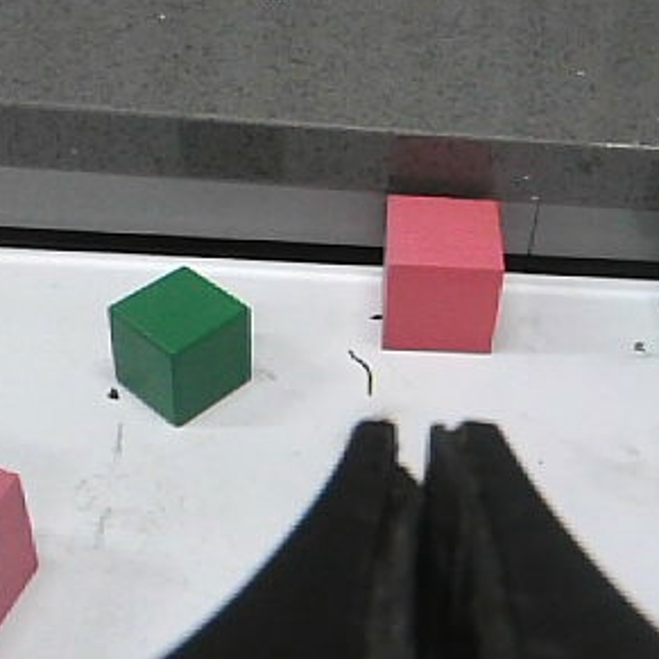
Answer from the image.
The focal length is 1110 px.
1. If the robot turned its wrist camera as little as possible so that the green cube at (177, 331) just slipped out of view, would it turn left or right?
right
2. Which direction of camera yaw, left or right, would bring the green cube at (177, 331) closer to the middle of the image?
left
